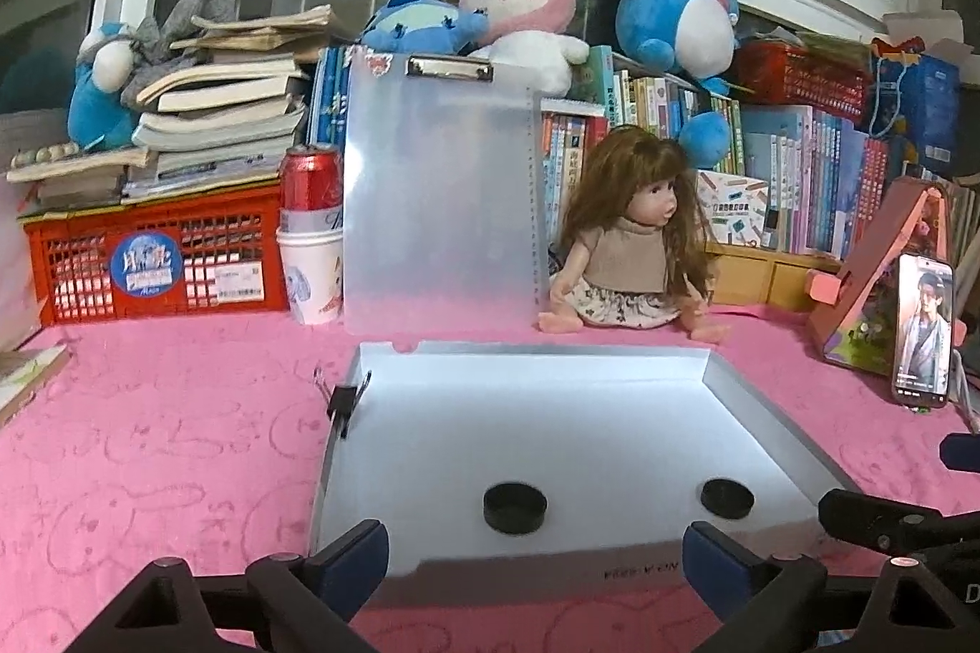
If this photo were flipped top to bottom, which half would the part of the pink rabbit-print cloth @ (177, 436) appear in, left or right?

left

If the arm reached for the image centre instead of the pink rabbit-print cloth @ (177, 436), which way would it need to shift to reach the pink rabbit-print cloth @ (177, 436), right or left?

left

